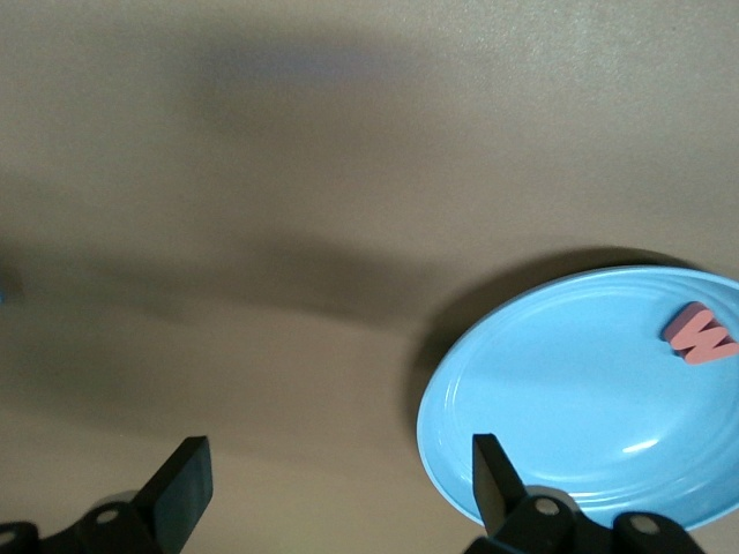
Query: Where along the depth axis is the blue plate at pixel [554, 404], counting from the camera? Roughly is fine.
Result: 253 mm
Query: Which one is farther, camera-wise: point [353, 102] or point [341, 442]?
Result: point [341, 442]
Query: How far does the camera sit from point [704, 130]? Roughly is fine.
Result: 185 mm
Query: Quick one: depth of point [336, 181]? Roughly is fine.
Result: 207 mm
